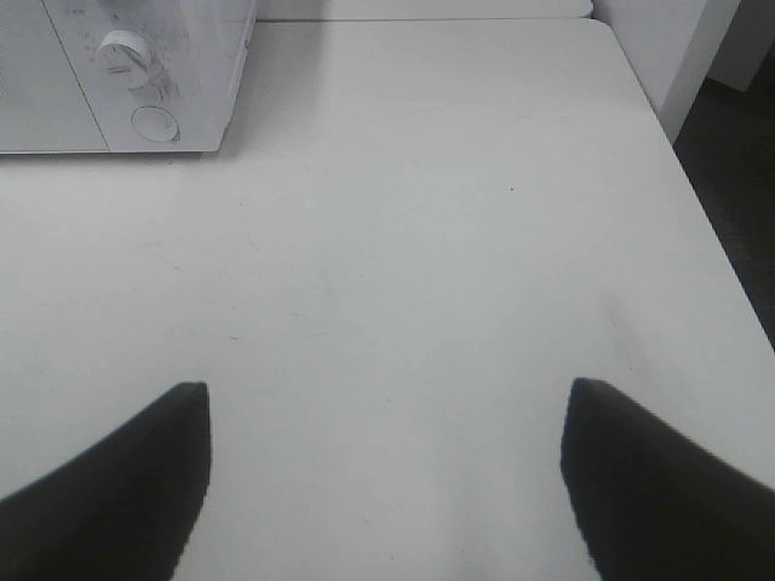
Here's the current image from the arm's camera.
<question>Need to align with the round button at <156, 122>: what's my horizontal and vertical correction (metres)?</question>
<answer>0.178 meters left, 0.006 meters up</answer>
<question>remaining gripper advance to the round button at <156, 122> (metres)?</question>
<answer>roughly 0.402 meters</answer>
